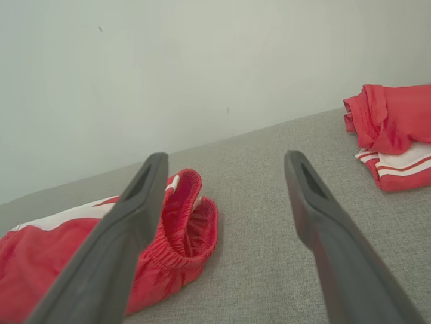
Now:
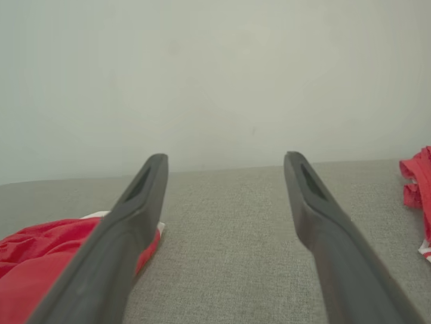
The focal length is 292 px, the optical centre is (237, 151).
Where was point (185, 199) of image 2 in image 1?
[175, 167]
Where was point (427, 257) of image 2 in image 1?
[360, 159]
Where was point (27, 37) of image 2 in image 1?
[10, 59]
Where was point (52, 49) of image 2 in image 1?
[35, 66]
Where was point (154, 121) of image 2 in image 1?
[138, 115]
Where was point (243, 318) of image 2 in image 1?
[229, 227]
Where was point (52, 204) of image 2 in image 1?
[61, 197]
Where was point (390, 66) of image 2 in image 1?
[333, 28]
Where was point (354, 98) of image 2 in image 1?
[308, 63]
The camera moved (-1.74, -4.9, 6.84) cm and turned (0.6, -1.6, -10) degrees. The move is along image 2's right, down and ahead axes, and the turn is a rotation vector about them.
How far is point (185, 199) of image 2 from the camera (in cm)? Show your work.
Match in image 1: (175, 167)
Lens distortion: small
With the camera's turn undone = (175, 167) rotated by (-0.6, 1.6, 10) degrees = (181, 160)
Parallax in y = 160 - 199 = -39 px
Pixels from centre = 160 - 151 = 9 px
Depth = (focal length * move down - pixels from centre * move ahead) / parallax = (292 * (-4.9) - 9 * 6.84) / (-39) = (-1430.8 - 61.56) / (-39) = -1492.36 / (-39) = 38.3 cm
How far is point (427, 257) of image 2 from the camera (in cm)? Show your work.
Match in image 1: (360, 159)
Lens distortion: small
With the camera's turn undone = (360, 159) rotated by (-0.6, 1.6, 10) degrees = (366, 184)
Parallax in y = 184 - 257 = -73 px
Pixels from centre = 184 - 151 = 33 px
Depth = (focal length * move down - pixels from centre * move ahead) / parallax = (292 * (-4.9) - 33 * 6.84) / (-73) = (-1430.8 - 225.72) / (-73) = -1656.52 / (-73) = 22.7 cm
